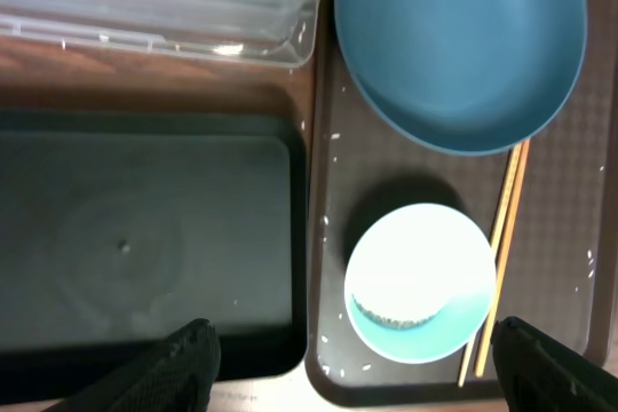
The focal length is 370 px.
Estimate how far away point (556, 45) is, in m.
0.302
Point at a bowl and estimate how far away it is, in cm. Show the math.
Pixel: (422, 258)
Opposite edges: (420, 204), (420, 363)
Size in the image = 363 - 204 = 159 px
Real size: about 12.6 cm
Depth = focal length * real size / size in the image = 370 * 12.6 / 159 = 29.3 cm
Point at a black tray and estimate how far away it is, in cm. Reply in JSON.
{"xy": [145, 205], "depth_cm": 27.6}
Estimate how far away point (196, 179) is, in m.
0.282
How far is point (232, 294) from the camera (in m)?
0.293
